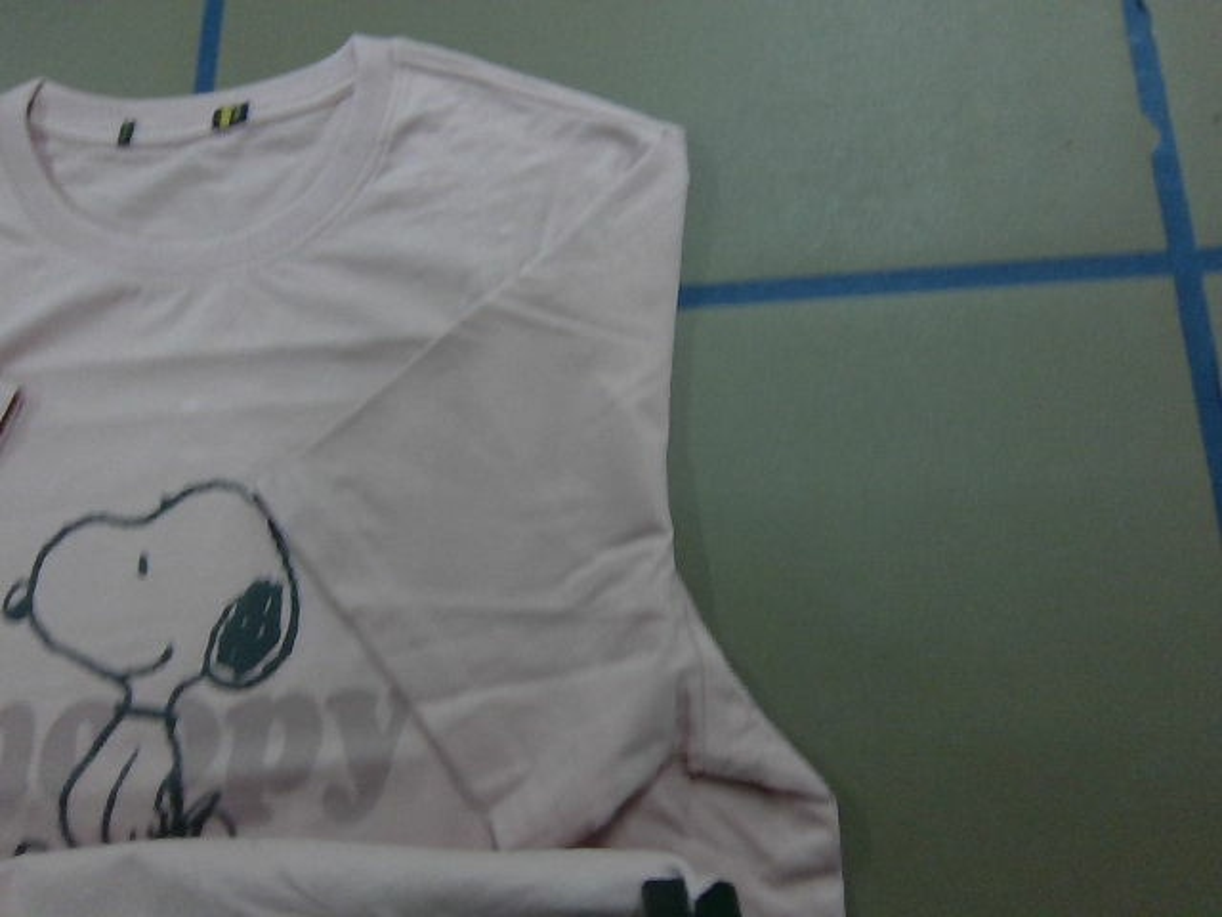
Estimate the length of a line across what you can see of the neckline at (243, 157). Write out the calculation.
True size ~ 17.2 cm
Opposite edges: (13, 190), (378, 139)
Size in pixels = sqrt((378 - 13)**2 + (190 - 139)**2) = 369 px
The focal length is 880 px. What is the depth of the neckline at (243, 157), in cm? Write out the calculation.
Depth = focal length * true size / size in pixels = 880 * 17.2 / 369 = 41.0 cm
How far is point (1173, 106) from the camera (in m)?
0.338
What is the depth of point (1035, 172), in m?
0.338
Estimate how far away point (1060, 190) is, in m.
0.335
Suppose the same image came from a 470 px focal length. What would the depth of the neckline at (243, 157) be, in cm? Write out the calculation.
Depth = focal length * true size / size in pixels = 470 * 17.2 / 369 = 21.9 cm
